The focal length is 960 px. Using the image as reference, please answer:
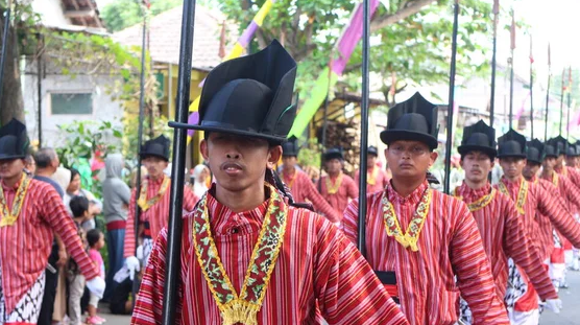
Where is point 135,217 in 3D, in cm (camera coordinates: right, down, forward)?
(-161, 58, 996)

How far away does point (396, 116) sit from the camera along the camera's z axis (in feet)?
17.7

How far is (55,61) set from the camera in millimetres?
14117

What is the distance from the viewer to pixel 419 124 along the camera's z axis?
5.26 meters

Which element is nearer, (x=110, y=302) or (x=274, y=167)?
(x=274, y=167)

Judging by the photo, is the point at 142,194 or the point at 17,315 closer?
the point at 17,315

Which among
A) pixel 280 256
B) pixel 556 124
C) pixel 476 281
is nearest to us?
pixel 280 256

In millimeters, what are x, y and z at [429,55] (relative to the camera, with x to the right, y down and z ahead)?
(2845, -2174, 19580)

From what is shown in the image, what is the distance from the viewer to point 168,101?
1841 cm

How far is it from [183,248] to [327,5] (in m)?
12.6

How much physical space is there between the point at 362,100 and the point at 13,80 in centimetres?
789

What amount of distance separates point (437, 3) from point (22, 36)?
8303mm

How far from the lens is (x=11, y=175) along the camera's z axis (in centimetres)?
708

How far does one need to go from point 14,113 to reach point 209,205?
8722mm

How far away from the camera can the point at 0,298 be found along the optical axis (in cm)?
709

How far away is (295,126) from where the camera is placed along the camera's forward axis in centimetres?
1033

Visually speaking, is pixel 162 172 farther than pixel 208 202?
Yes

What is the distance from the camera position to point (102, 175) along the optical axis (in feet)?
46.4

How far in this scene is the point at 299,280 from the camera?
330cm

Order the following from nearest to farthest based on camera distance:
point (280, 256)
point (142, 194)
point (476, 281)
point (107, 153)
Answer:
point (280, 256) → point (476, 281) → point (142, 194) → point (107, 153)

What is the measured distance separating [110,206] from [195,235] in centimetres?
835

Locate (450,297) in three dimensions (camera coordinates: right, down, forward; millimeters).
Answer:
(839, 705, 5022)

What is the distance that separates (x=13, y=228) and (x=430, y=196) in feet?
11.1
